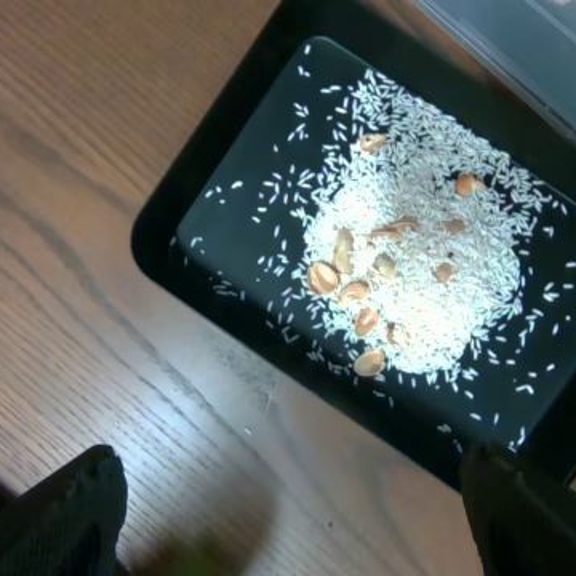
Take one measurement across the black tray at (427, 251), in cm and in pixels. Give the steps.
Physical size ≈ 20.0 cm
Endpoints: (328, 399), (524, 109)
Size in the image = √((524 - 328)² + (399 - 109)²) = 350 px
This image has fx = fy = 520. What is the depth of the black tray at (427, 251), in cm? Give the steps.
Distance = focal length × physical size / size in the image = 520 × 20.0 / 350 = 29.7 cm
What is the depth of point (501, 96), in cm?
28.9
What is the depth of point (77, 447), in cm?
33.3
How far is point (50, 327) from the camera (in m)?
0.331
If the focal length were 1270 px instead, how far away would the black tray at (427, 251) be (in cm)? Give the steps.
Distance = focal length × physical size / size in the image = 1270 × 20.0 / 350 = 72.6 cm
